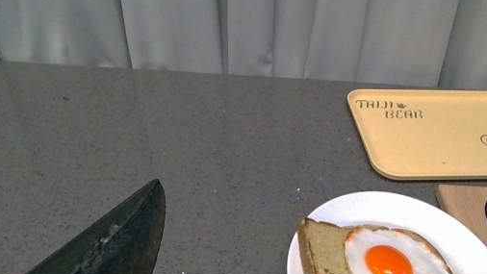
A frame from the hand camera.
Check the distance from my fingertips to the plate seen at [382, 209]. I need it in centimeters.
34.3
